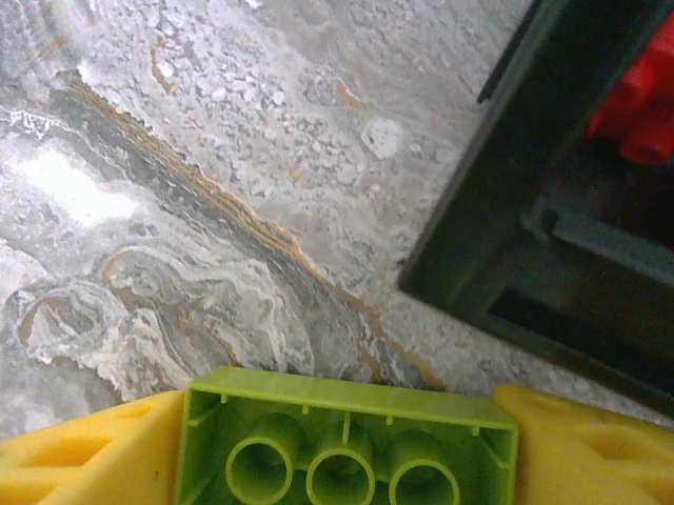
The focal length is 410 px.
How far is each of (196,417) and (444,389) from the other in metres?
0.057

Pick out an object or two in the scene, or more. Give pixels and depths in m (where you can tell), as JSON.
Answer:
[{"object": "yellow-green brick", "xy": [348, 437], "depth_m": 0.081}, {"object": "black bin", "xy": [548, 200]}]

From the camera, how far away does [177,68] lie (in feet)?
0.362

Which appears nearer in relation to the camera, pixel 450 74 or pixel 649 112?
pixel 649 112

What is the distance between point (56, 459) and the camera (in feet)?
0.230

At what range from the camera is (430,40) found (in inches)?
4.17

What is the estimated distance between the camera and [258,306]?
104mm

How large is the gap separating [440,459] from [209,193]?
8.2 centimetres

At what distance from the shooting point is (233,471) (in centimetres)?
8.1

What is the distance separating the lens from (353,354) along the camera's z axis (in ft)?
0.332

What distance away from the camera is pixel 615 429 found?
0.070m

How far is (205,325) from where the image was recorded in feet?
0.342

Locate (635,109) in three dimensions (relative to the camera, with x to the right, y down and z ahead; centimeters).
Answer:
(5.9, -2.9, 8.1)

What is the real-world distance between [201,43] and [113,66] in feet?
0.083

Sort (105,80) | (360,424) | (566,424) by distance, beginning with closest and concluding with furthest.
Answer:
1. (566,424)
2. (360,424)
3. (105,80)

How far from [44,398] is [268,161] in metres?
0.085

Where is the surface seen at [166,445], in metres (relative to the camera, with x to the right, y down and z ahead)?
(-0.033, 0.038, 0.079)
